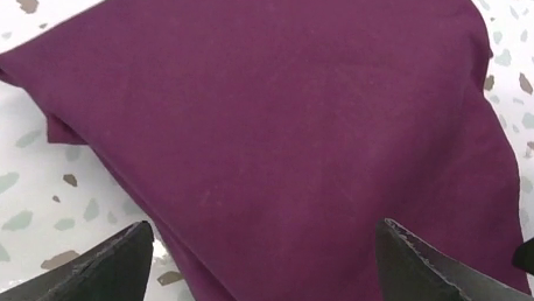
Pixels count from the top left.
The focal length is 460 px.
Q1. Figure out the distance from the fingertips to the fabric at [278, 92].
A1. Roughly 137 mm

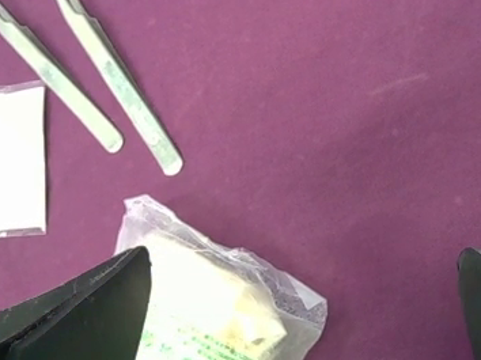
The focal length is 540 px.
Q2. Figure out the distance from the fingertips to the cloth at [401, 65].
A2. Roughly 80 mm

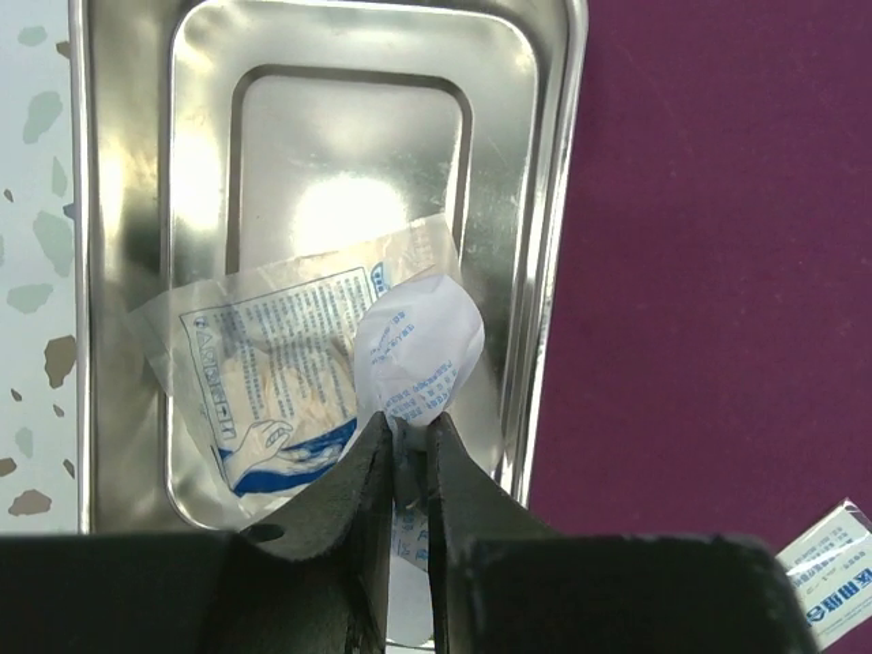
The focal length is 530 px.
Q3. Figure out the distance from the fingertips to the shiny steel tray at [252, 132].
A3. Roughly 137 mm

